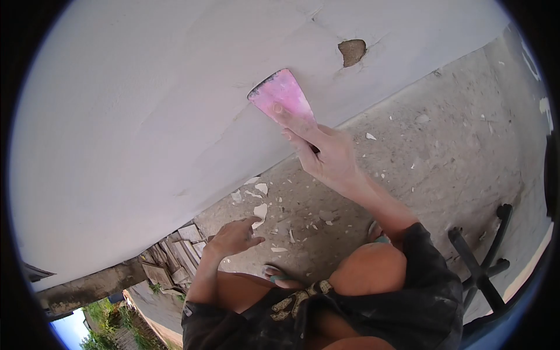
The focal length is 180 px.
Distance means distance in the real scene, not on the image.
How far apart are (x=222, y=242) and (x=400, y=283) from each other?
1.053 feet

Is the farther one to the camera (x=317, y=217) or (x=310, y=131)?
(x=317, y=217)

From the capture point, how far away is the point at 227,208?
677 millimetres

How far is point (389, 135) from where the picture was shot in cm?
45.6

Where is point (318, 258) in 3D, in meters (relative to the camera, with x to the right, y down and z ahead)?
(0.122, 0.297, 0.589)

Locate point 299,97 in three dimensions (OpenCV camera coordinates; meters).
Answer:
(0.015, -0.081, 0.173)

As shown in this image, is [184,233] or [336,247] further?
[184,233]

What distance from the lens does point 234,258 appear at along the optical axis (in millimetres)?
731

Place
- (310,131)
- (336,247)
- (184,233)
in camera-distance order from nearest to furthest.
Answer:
(310,131) → (336,247) → (184,233)

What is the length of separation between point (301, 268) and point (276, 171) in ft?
1.23

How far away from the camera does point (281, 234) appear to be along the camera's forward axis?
62.0 centimetres

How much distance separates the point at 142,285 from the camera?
1287mm

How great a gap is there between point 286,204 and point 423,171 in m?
0.47

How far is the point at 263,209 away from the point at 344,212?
279 millimetres

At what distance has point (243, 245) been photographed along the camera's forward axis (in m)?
0.36

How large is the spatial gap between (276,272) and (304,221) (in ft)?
0.84

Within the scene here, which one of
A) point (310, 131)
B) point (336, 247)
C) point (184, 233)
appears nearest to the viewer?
point (310, 131)

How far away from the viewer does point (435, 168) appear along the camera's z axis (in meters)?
0.41

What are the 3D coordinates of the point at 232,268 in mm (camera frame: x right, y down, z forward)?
(-254, 441, 751)

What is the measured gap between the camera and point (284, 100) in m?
0.17

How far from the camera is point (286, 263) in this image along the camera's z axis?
0.63 meters

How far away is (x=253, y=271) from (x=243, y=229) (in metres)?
0.45
